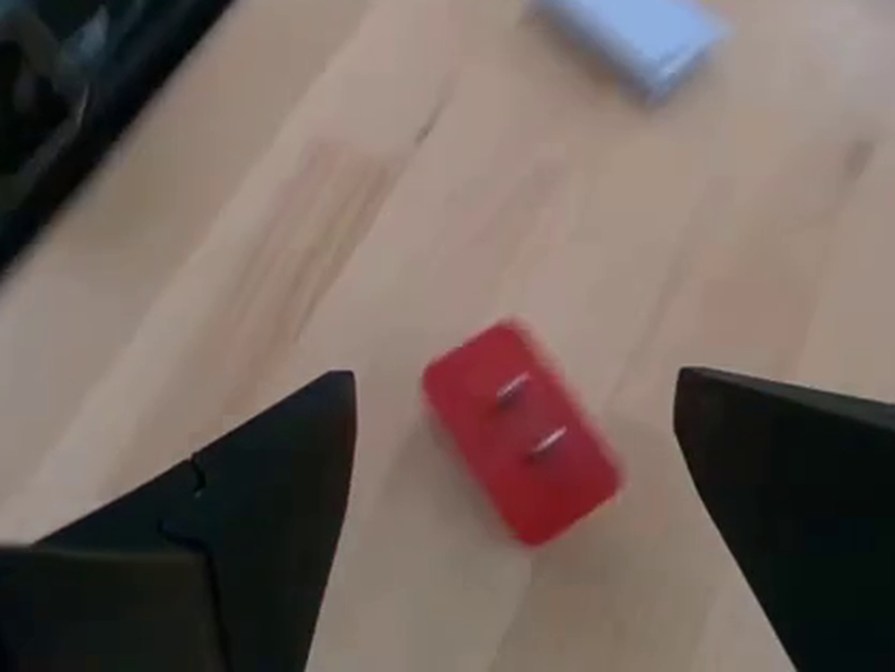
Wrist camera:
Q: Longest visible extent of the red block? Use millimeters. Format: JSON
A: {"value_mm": 45}
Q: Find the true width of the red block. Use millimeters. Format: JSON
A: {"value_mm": 28}
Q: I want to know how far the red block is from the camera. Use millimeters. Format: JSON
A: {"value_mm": 153}
